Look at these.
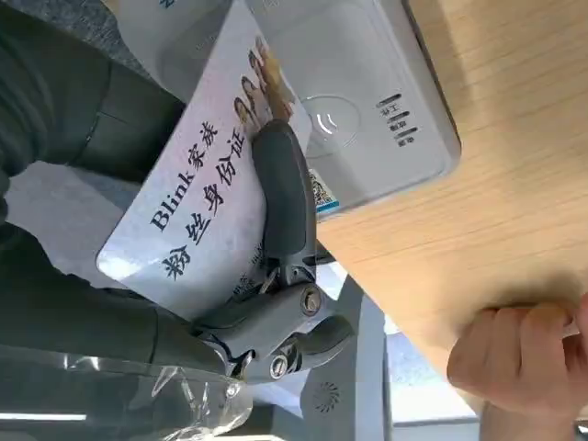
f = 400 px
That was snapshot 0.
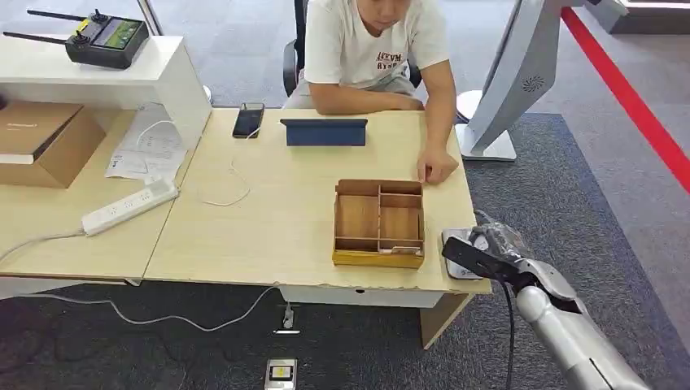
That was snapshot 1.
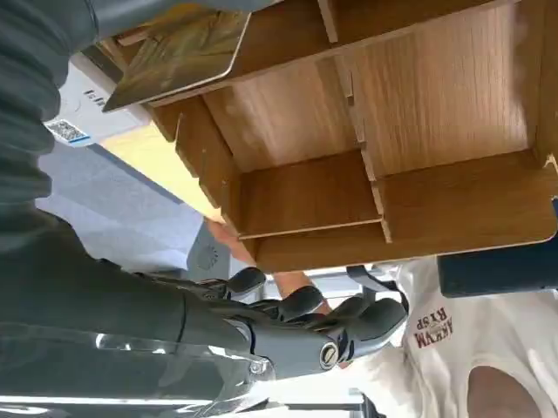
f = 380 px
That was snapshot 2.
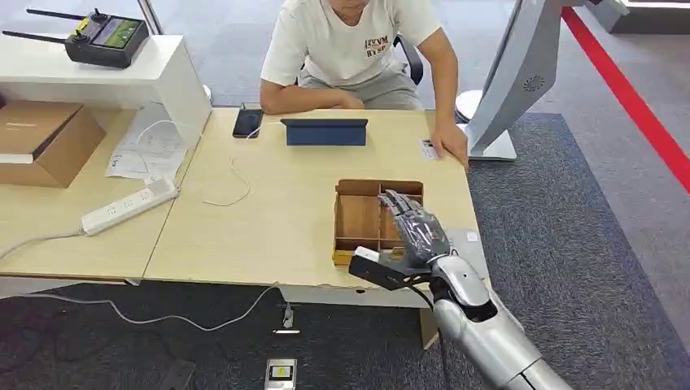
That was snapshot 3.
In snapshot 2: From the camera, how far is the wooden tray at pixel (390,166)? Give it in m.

0.260 metres

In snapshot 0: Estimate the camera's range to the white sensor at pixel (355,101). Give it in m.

0.143 metres

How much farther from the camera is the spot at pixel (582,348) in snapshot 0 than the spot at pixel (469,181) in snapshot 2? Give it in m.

0.037 metres

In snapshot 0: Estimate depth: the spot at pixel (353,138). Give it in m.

0.156 metres

